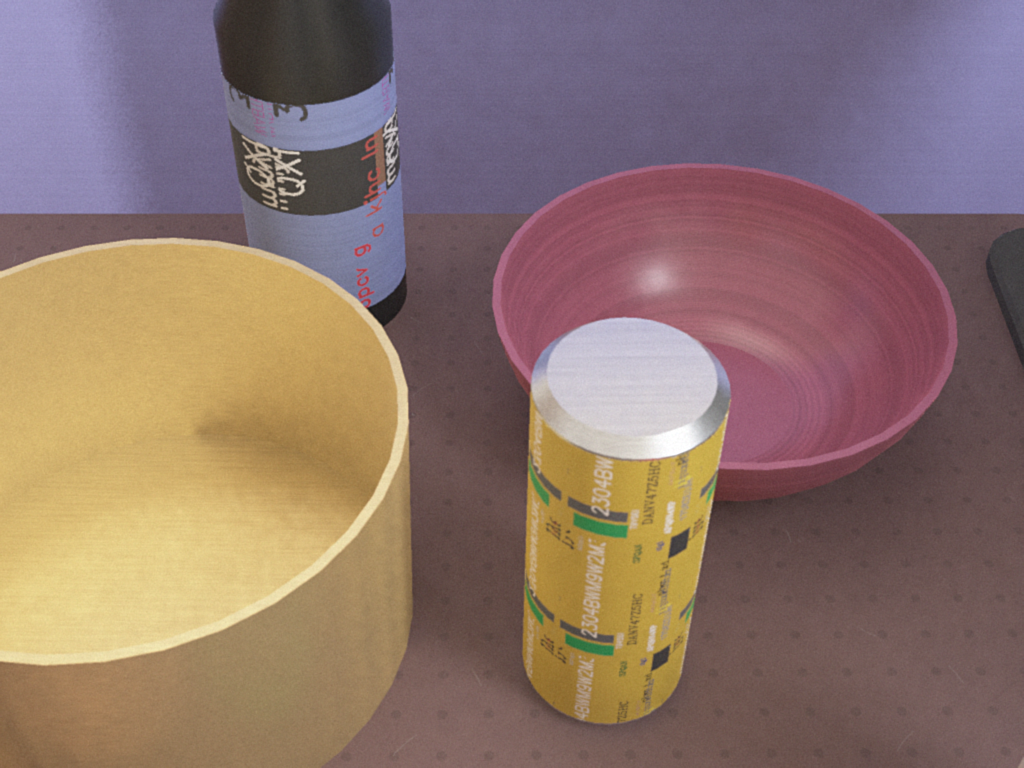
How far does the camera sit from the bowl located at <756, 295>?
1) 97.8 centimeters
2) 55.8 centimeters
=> 2
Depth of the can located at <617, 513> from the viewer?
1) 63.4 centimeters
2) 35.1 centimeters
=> 2
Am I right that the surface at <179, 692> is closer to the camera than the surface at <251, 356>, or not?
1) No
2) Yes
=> 2
